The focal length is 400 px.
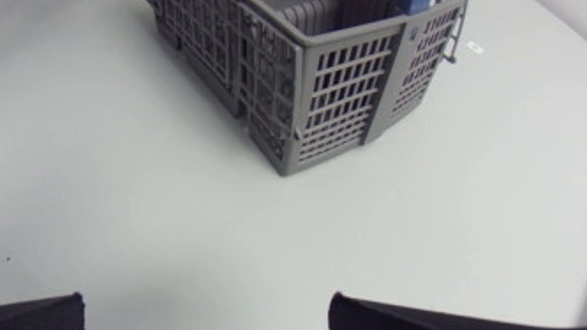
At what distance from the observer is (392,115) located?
28.4 centimetres

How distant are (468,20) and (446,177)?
0.249m

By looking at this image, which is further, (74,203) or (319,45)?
(74,203)

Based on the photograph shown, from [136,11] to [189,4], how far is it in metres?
0.173

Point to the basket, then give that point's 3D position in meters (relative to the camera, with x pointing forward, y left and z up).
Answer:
(316,64), at (0.187, -0.012, 0.048)

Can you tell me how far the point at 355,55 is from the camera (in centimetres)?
19.9

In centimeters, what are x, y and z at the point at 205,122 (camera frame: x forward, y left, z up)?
(29.2, 6.5, 3.2)

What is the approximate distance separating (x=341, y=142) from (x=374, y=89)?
0.048 m

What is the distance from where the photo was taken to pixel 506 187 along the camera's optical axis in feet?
0.956

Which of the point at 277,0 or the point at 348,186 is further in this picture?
the point at 348,186

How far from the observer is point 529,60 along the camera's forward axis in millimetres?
405

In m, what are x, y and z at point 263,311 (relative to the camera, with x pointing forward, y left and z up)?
(0.218, 0.015, -0.083)

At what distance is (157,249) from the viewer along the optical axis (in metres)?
0.231

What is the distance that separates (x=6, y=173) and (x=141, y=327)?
166 mm

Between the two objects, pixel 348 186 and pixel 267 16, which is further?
pixel 348 186

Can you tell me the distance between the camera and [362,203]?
26.6cm

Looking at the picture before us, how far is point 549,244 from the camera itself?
26.7cm

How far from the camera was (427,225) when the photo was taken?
0.263 m
